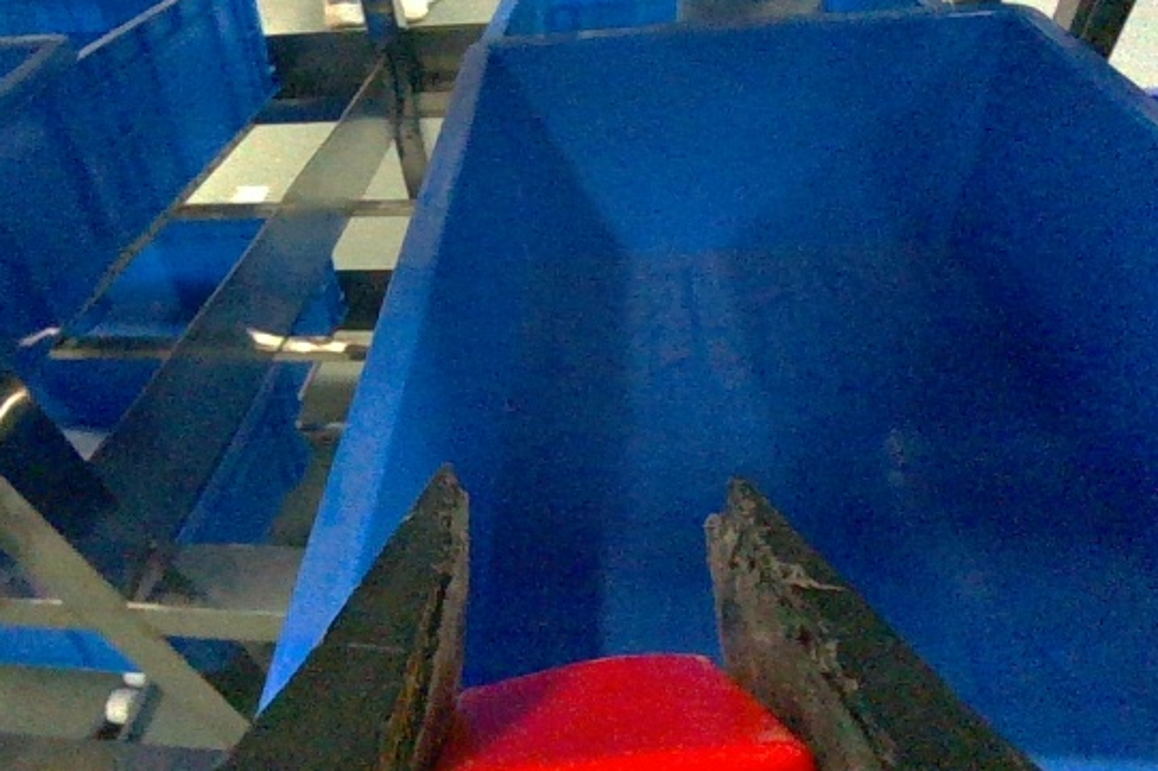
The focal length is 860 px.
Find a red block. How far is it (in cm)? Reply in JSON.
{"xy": [649, 727], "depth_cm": 7.5}
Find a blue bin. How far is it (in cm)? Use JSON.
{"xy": [844, 264], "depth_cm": 61.8}
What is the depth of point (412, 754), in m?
0.072
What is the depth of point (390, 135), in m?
1.002
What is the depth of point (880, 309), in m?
0.576
